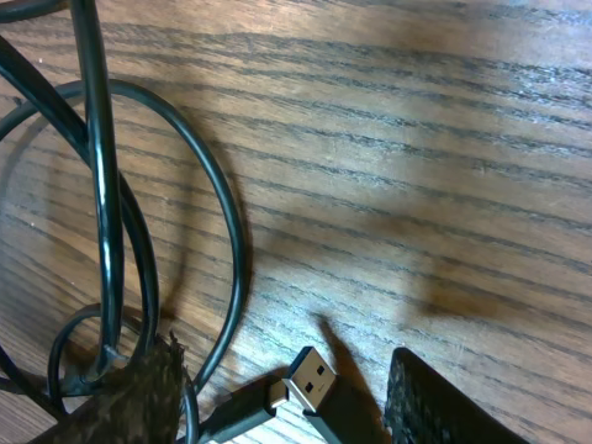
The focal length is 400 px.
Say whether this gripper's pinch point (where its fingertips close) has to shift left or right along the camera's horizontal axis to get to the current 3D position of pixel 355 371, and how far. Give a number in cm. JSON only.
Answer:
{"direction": "right", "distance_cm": 2.0}

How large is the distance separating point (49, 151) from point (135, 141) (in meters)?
0.036

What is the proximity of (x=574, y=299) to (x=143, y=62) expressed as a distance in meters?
0.128

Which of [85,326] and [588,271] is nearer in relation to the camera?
[588,271]

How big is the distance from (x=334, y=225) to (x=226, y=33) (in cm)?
5.8

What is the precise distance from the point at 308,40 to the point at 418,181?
0.145 ft

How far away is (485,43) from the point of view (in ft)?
0.285

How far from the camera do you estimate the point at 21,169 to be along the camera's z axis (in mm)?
139

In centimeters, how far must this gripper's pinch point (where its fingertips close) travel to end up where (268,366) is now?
3.6

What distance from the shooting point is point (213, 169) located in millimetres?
113

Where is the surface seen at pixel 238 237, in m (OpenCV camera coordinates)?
(-0.017, 0.004, 0.117)

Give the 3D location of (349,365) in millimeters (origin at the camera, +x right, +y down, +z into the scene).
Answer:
(16, 43, 119)

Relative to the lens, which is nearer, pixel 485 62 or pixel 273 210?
pixel 485 62

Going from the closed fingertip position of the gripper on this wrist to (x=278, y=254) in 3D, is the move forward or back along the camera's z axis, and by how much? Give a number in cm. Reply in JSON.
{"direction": "forward", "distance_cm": 2.2}

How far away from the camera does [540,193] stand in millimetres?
91

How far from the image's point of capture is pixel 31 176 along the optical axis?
5.47 inches

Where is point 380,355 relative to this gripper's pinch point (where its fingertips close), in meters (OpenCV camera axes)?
(0.026, 0.004, 0.020)

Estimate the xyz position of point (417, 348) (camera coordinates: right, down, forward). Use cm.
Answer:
(3.3, 3.5, 11.1)

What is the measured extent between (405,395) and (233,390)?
0.237 ft

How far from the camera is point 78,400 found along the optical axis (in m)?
0.162

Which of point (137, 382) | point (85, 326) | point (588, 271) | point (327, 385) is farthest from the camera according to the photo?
point (85, 326)

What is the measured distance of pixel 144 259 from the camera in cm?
10.5

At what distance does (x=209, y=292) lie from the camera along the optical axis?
128 millimetres

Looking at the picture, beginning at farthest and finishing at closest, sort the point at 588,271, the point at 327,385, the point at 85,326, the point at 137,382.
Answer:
the point at 85,326
the point at 327,385
the point at 588,271
the point at 137,382

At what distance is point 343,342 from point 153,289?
57mm

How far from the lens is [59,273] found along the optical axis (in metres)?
0.147
